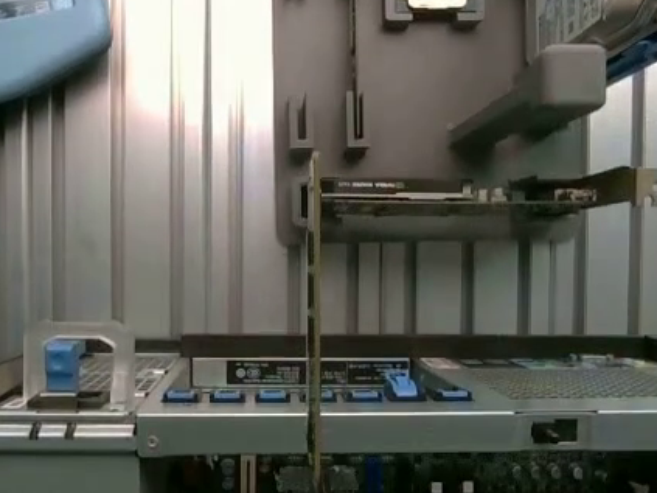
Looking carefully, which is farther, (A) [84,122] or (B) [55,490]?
(A) [84,122]

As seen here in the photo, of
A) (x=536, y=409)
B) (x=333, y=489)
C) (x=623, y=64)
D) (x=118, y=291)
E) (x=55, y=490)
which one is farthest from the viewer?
(x=118, y=291)

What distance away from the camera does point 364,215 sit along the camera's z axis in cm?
39.6

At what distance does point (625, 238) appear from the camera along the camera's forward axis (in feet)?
1.450

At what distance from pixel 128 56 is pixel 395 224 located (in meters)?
0.211

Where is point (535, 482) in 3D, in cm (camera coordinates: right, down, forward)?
(13.8, 15.8, 40.8)

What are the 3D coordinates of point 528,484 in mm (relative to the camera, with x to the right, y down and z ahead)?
(133, 159, 408)

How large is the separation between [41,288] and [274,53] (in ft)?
0.724

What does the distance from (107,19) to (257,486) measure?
30.7 cm

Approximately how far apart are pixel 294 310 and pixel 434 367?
0.332ft

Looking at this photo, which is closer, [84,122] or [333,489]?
[333,489]

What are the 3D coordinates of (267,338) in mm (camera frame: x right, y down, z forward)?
(-40, 60, 395)

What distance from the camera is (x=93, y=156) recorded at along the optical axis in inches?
15.77

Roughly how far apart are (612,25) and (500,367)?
194 millimetres

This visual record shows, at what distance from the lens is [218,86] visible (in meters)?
0.412

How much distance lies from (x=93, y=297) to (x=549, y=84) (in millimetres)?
298

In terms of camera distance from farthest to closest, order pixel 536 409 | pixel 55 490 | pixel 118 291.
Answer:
pixel 118 291 > pixel 536 409 > pixel 55 490

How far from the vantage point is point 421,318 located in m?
0.423

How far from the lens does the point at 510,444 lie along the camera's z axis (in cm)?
25.5

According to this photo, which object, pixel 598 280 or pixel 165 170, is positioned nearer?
pixel 165 170

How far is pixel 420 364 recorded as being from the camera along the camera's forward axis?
0.387m

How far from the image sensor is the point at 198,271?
0.405 metres

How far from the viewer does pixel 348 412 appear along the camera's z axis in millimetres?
249
